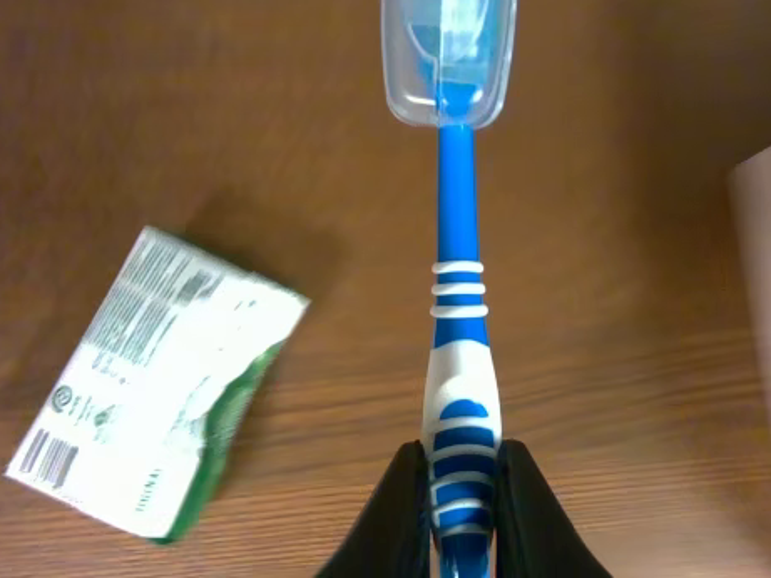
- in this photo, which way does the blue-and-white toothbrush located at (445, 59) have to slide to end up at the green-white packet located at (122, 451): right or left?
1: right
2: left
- 2: left
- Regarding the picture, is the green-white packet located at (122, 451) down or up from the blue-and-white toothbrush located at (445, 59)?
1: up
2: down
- 2: down
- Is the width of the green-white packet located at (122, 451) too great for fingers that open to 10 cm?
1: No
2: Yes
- 1: No
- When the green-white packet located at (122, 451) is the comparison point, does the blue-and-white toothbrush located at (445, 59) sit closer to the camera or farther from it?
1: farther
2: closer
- 2: closer
